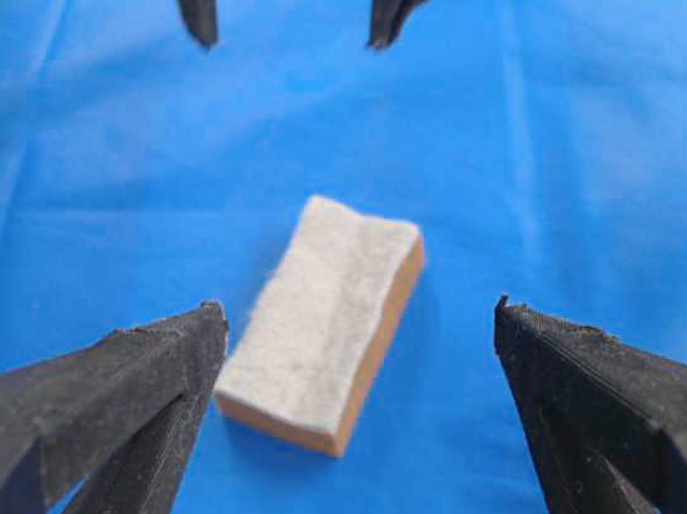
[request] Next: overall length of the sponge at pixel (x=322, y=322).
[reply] Approximately 108mm.
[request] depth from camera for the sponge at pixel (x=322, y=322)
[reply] Approximately 336mm.
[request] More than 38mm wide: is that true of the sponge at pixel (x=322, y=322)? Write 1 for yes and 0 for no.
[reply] 1
